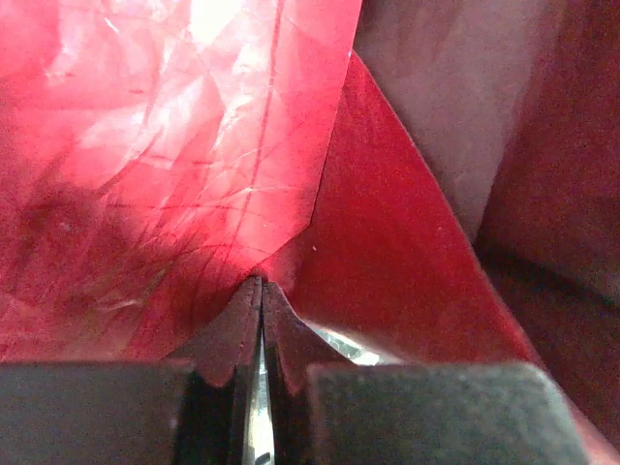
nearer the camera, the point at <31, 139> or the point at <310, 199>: point at <31, 139>
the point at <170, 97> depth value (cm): 10.0
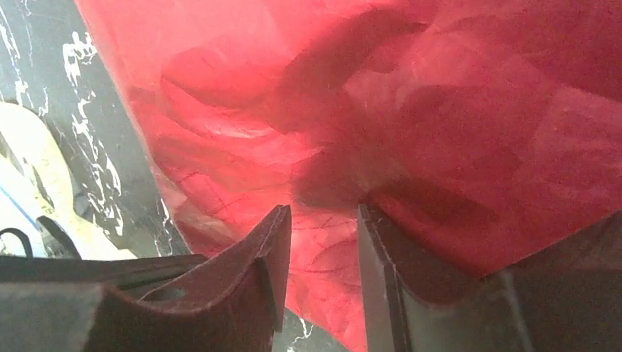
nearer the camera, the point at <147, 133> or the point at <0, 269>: point at <0, 269>
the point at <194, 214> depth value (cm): 18.8
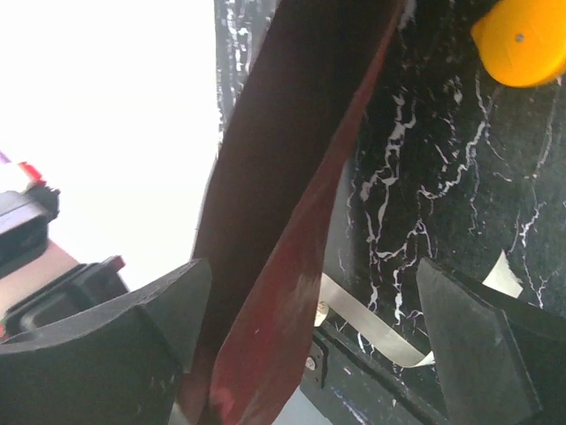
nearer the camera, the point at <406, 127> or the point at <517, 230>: point at <517, 230>
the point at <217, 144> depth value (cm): 67.2
